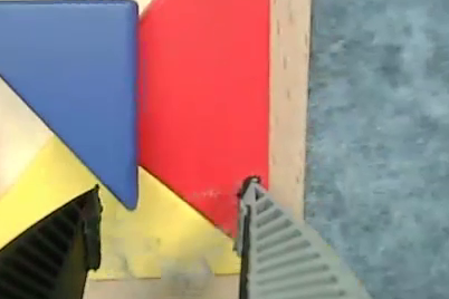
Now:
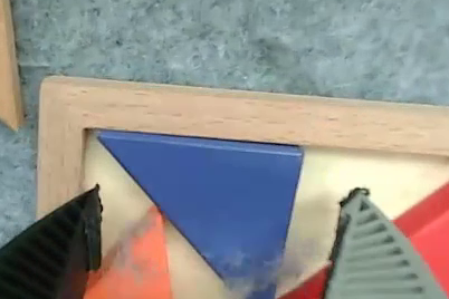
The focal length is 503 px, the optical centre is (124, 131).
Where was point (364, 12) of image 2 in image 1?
out of view
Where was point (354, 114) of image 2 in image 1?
out of view
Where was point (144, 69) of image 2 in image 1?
out of view
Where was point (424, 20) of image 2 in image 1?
out of view
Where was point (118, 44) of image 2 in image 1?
out of view
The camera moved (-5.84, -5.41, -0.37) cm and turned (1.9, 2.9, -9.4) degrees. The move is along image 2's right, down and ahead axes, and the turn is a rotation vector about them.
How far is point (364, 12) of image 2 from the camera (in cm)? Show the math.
Same point in image 1: out of view, so can't triangulate
Estimated depth ~ 11.3 cm
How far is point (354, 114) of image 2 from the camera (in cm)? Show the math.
Same point in image 1: out of view, so can't triangulate
Estimated depth ~ 11.4 cm
